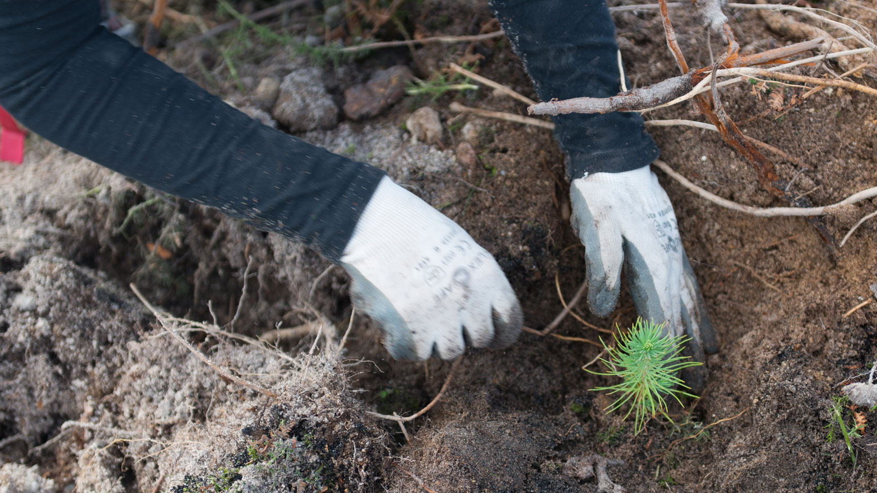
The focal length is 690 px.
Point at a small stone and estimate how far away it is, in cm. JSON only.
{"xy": [376, 92], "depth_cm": 75.0}
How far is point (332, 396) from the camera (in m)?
0.568
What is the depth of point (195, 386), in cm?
61.5
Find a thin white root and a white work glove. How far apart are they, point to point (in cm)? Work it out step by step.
Thin white root: at (199, 352), depth ≈ 58.8 cm
White work glove: at (643, 251), depth ≈ 63.4 cm
Offset in the image plane ≈ 40.2 cm
Depth offset = 63.4 - 58.8 = 4.6 cm
Distance = sqrt(offset in the image plane^2 + depth offset^2) = sqrt(40.2^2 + 4.6^2) = 40.5 cm
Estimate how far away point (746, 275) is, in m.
0.662
